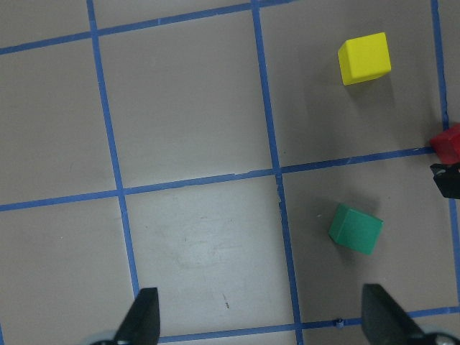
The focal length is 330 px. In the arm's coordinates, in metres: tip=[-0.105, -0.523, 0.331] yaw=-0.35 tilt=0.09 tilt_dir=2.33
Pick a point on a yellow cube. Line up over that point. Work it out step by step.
Yellow cube: at (363, 55)
Spot straight below the gripper: (258, 197)
Offset right in the picture ≈ 0.134 m
Offset up in the picture ≈ 0.188 m
Picture right, in the arm's axes = (cos(yaw), sin(yaw)) = (cos(-0.35), sin(-0.35)) = (0.939, -0.343)
Picture up, in the arm's axes = (-sin(yaw), cos(yaw)) = (0.343, 0.939)
Move = offset right · picture right + offset up · picture up = 0.134 · (0.939, -0.343) + 0.188 · (0.343, 0.939) = (0.190, 0.131) m
Goal = tip + move = (-0.105, -0.523) + (0.190, 0.131) = (0.085, -0.392) m
Length of the move = √(0.190² + 0.131²) = 0.231 m
Lined up before moving (within 0.02 m)? 0.231 ≥ 0.02, so no
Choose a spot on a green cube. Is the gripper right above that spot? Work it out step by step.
Green cube: at (355, 230)
Spot straight below the gripper: (258, 197)
Offset right in the picture ≈ 0.130 m
Offset up in the picture ≈ -0.038 m
Picture right, in the arm's axes = (cos(yaw), sin(yaw)) = (cos(-0.35), sin(-0.35)) = (0.939, -0.343)
Picture up, in the arm's axes = (-sin(yaw), cos(yaw)) = (0.343, 0.939)
Move = offset right · picture right + offset up · picture up = 0.130 · (0.939, -0.343) + (-0.038) · (0.343, 0.939) = (0.109, -0.080) m
Goal = tip + move = (-0.105, -0.523) + (0.109, -0.080) = (0.004, -0.603) m
Length of the move = √(0.109² + (-0.080)²) = 0.135 m
Lined up (within 0.02 m)? 0.135 ≥ 0.02, so no
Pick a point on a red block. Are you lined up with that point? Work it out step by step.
Red block: at (446, 143)
Spot straight below the gripper: (258, 197)
Offset right in the picture ≈ 0.244 m
Offset up in the picture ≈ 0.077 m
Picture right, in the arm's axes = (cos(yaw), sin(yaw)) = (cos(-0.35), sin(-0.35)) = (0.939, -0.343)
Picture up, in the arm's axes = (-sin(yaw), cos(yaw)) = (0.343, 0.939)
Move = offset right · picture right + offset up · picture up = 0.244 · (0.939, -0.343) + 0.077 · (0.343, 0.939) = (0.256, -0.011) m
Goal = tip + move = (-0.105, -0.523) + (0.256, -0.011) = (0.151, -0.534) m
Length of the move = √(0.256² + (-0.011)²) = 0.256 m
Lined up (within 0.02 m)? 0.256 ≥ 0.02, so no
